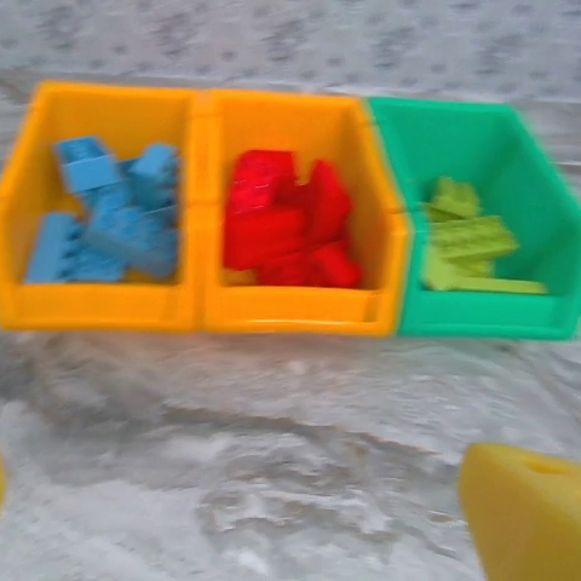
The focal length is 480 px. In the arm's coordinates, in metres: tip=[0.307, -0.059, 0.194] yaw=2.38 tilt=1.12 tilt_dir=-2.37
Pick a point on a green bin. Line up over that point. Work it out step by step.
Green bin: at (483, 317)
Where the gripper would land: below the image
Error right in the image ≈ 0.169 m
Error up in the image ≈ 0.140 m
Image right, in the arm's axes = (cos(yaw), sin(yaw)) = (cos(2.38), sin(2.38)) = (-0.724, 0.690)
Image up, in the arm's axes = (-sin(yaw), cos(yaw)) = (-0.690, -0.724)
Move = error right * image right + error up * image up = 0.169 * (-0.724, 0.690) + 0.140 * (-0.690, -0.724) = (-0.219, 0.015) m
Target = tip + move = (0.307, -0.059) + (-0.219, 0.015) = (0.088, -0.044) m
Length of the move = sqrt((-0.219)^2 + 0.015^2) = 0.220 m
Lined up before moving (within 0.02 m)? 0.220 >= 0.02, so no
